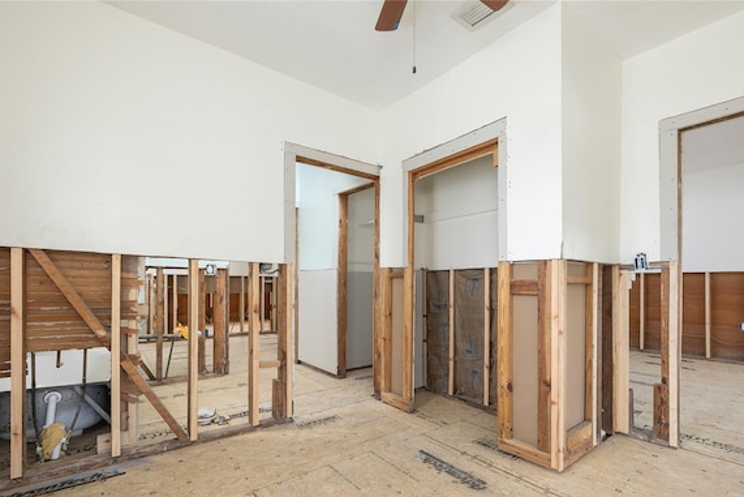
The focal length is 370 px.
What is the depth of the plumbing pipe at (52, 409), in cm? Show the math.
Endpoints: (52, 390), (52, 424)
True size ≈ 22.9 cm
Apparent size = 424 - 390 = 34 px
Depth = focal length * true size / apparent size = 370 * 22.9 / 34 = 249.2 cm
